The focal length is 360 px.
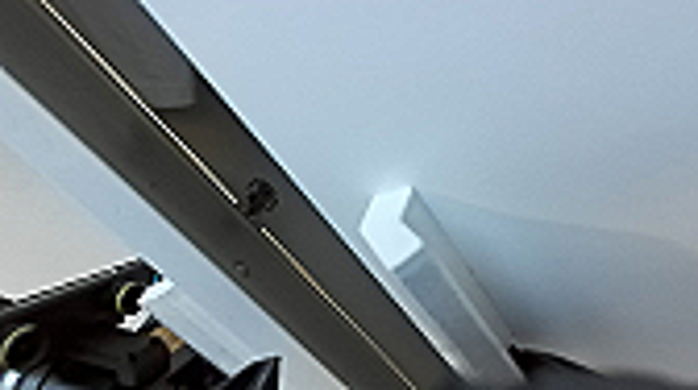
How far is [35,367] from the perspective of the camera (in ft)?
0.574
